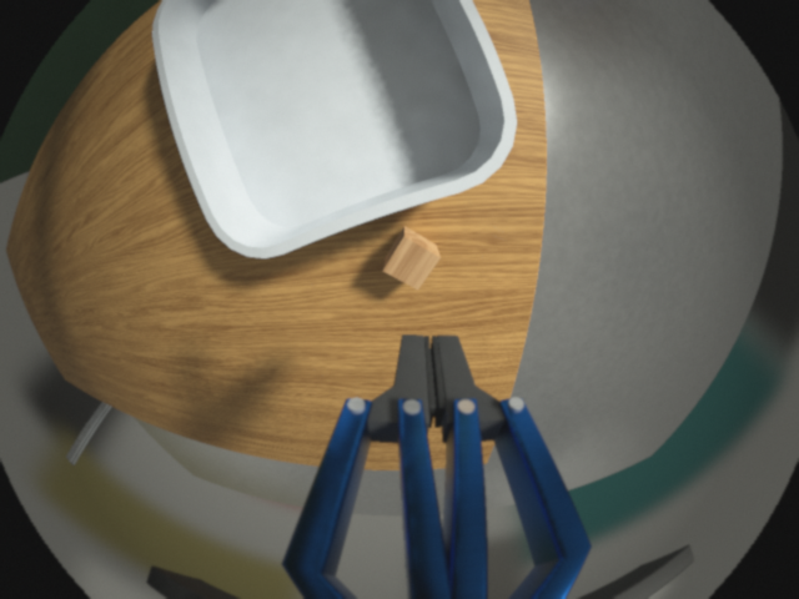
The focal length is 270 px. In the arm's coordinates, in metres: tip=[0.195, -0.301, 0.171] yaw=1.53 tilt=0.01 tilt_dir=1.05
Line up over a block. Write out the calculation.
Block: at (411, 258)
Where the gripper would land: (419, 258)
Offset right in the image ≈ -0.006 m
Offset up in the image ≈ 0.000 m
Image right, in the arm's axes = (cos(yaw), sin(yaw)) = (cos(1.53), sin(1.53)) = (0.041, 0.999)
Image up, in the arm's axes = (-sin(yaw), cos(yaw)) = (-0.999, 0.041)
Move = offset right × image right + offset up × image up = -0.006 × (0.041, 0.999) + 0.000 × (-0.999, 0.041) = (0.000, -0.006) m
New position = tip + move = (0.195, -0.301) + (0.000, -0.006) = (0.195, -0.307) m
Length of the move = √(0.000² + (-0.006)²) = 0.006 m
Lined up to begin with (within 0.02 m)? 0.006 < 0.02, so yes
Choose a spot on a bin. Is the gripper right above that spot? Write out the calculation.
Bin: at (328, 110)
Where the gripper would land: (419, 258)
Offset right in the image ≈ -0.068 m
Offset up in the image ≈ 0.109 m
Image right, in the arm's axes = (cos(yaw), sin(yaw)) = (cos(1.53), sin(1.53)) = (0.041, 0.999)
Image up, in the arm's axes = (-sin(yaw), cos(yaw)) = (-0.999, 0.041)
Move = offset right × image right + offset up × image up = -0.068 × (0.041, 0.999) + 0.109 × (-0.999, 0.041) = (-0.112, -0.063) m
New position = tip + move = (0.195, -0.301) + (-0.112, -0.063) = (0.083, -0.364) m
Length of the move = √((-0.112)² + (-0.063)²) = 0.129 m
Lined up (within 0.02 m)? 0.129 ≥ 0.02, so no
